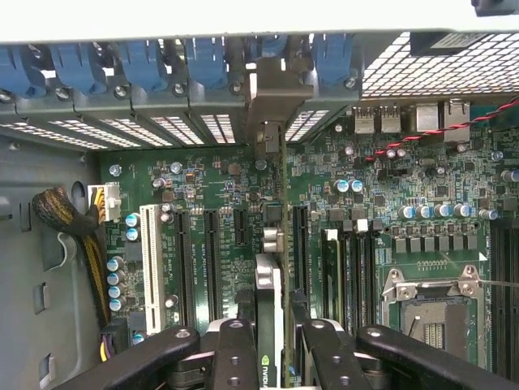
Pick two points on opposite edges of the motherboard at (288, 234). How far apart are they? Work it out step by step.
Real size ≈ 27.5 cm
Opposite edges: (106, 226), (492, 245)
Size in the image = √((492 − 106)² + (245 − 226)²) = 386 px
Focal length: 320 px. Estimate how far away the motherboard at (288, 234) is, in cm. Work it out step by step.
Distance = focal length × real size / size in the image = 320 × 27.5 / 386 = 22.8 cm
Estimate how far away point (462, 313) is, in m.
0.228
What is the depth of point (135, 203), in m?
0.220
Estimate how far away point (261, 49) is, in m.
0.105
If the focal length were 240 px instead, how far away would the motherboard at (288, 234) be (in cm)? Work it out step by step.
Distance = focal length × real size / size in the image = 240 × 27.5 / 386 = 17.1 cm
